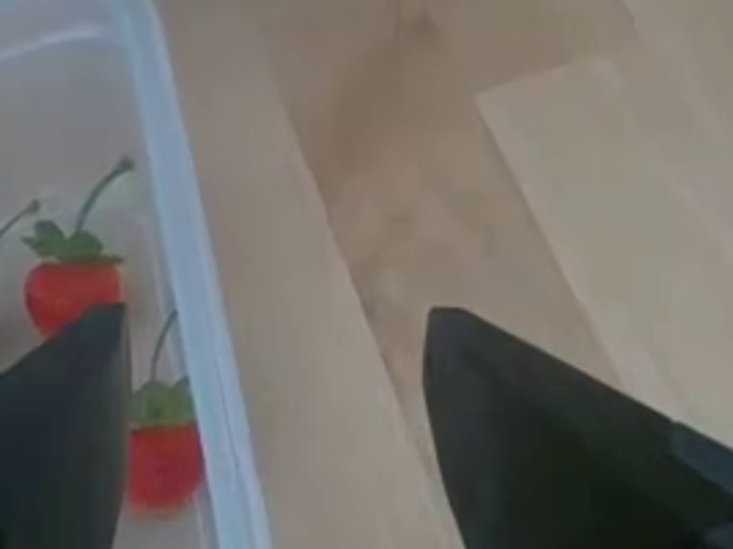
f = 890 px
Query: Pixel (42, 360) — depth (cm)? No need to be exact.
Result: That's 9 centimetres.
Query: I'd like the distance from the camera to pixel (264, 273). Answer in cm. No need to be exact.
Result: Around 23 centimetres.
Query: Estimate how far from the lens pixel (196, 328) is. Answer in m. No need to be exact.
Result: Roughly 0.15 metres from the viewpoint.
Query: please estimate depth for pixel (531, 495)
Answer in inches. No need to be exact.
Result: I'd estimate 3 inches.
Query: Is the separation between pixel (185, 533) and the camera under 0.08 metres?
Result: No
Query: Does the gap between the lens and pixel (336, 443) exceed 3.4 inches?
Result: Yes
